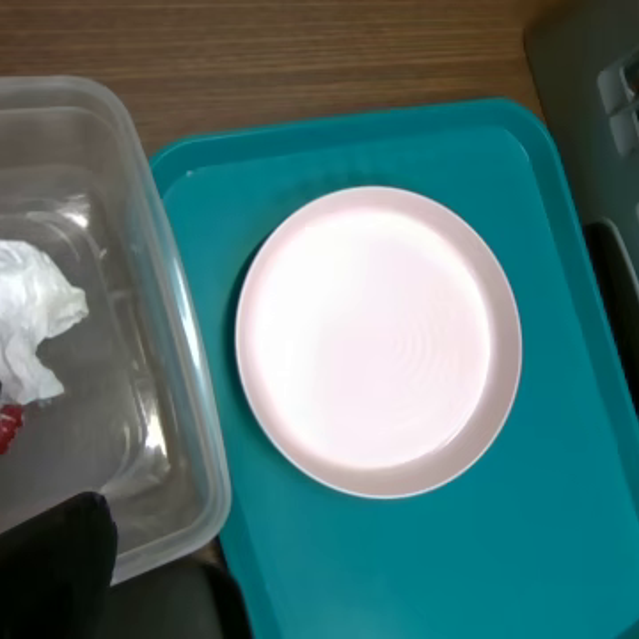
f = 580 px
end effector tip to the pale pink plate at 380,325 distance - 10.6 inches
